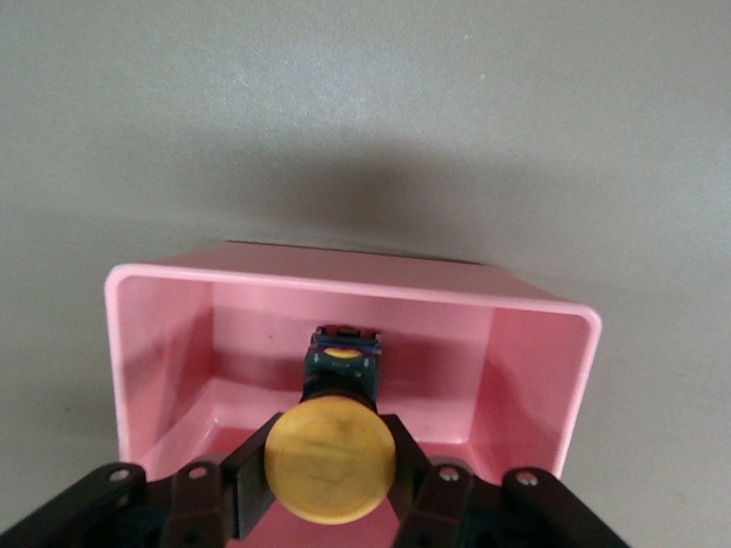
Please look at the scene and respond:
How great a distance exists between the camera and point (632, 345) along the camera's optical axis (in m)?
0.21

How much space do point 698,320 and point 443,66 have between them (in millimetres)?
168

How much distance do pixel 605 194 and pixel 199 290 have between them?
7.00 inches

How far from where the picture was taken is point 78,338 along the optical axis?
202 millimetres

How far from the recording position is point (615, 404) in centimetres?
22.0

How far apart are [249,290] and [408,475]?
11.2 centimetres

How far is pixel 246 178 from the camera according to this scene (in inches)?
7.27

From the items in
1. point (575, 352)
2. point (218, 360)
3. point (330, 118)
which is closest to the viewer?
point (575, 352)

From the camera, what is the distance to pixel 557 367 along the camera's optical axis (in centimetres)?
14.8

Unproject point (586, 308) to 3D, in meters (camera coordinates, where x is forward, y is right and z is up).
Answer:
(0.131, 0.065, -0.010)

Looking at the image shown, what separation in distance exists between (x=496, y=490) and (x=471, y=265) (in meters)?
0.10

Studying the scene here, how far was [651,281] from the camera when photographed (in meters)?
0.20

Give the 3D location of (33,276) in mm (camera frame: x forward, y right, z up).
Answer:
(194, -148, 0)

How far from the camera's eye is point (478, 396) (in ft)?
0.70

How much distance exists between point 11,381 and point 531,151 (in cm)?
26.0

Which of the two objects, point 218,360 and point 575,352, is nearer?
point 575,352

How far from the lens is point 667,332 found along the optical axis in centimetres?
21.0

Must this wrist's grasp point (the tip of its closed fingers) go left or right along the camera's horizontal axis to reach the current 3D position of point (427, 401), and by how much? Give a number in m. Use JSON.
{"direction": "right", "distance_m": 0.040}

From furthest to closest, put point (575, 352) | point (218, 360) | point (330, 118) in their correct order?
point (218, 360), point (330, 118), point (575, 352)

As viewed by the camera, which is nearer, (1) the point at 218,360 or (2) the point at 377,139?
(2) the point at 377,139

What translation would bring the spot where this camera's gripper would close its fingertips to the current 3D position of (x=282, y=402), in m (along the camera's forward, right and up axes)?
(0.048, -0.030, -0.001)

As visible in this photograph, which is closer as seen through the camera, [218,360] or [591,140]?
[591,140]

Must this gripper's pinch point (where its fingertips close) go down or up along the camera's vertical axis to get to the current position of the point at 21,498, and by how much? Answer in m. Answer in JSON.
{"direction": "down", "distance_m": 0.055}

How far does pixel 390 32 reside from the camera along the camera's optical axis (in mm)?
171

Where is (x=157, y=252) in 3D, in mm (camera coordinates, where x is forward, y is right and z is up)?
(192, -92, 10)

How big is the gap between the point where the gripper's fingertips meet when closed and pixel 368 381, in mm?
23

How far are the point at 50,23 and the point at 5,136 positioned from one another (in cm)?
4.9
